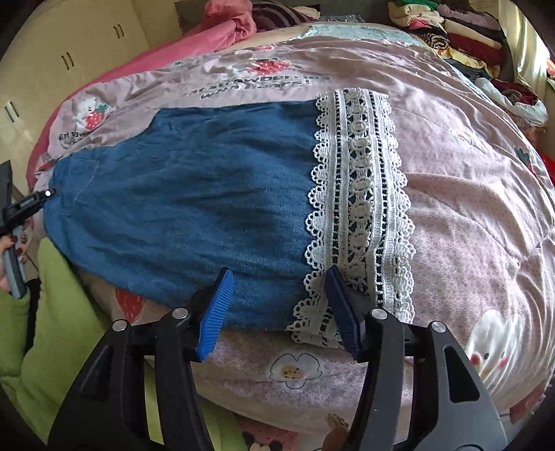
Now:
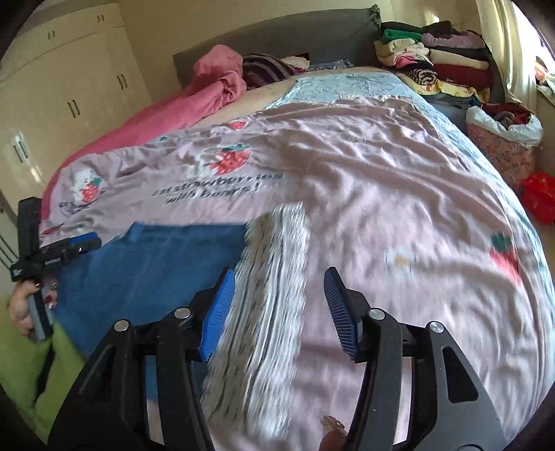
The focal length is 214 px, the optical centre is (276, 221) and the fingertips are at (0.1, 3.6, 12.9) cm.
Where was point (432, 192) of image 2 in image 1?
[467, 103]
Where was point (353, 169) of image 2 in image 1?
[399, 77]
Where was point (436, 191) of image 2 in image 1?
[469, 104]
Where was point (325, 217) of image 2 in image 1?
[392, 98]
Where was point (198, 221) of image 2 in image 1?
[251, 101]
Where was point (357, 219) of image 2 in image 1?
[418, 103]
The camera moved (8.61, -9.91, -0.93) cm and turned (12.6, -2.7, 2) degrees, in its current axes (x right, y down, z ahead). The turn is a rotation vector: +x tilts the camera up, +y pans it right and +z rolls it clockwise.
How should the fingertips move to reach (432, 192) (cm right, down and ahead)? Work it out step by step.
Same point in image 1: (467, 103)
Lens distortion: too large to triangulate
Estimated depth ~ 20.3 cm
Right of the camera ~ 18.5 cm
Down from the camera ~ -3.4 cm
From the fingertips = (right, down, depth) - fingertips = (18.5, -3.4, 20.3) - (0.1, 3.6, 12.9) = (18.4, -7.0, 7.4) cm
Between the fingers? no
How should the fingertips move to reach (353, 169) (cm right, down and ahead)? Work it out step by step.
Same point in image 1: (399, 77)
Lens distortion: too large to triangulate
Estimated depth ~ 26.7 cm
Right of the camera ~ 10.2 cm
Down from the camera ~ -6.9 cm
From the fingertips = (right, down, depth) - fingertips = (10.2, -6.9, 26.7) - (0.1, 3.6, 12.9) = (10.1, -10.5, 13.8) cm
Between the fingers? no
